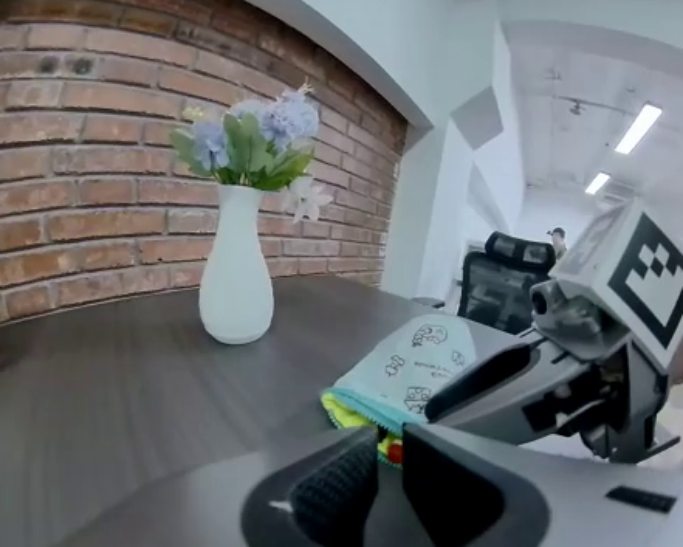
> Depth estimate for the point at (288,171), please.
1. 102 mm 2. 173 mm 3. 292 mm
3
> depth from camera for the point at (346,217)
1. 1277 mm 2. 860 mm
2
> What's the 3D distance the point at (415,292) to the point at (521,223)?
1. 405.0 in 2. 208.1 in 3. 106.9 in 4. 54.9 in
2
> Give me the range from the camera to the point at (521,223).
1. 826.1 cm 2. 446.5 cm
2
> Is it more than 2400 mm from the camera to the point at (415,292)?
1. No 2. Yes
1
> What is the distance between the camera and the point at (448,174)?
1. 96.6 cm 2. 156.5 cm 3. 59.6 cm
1
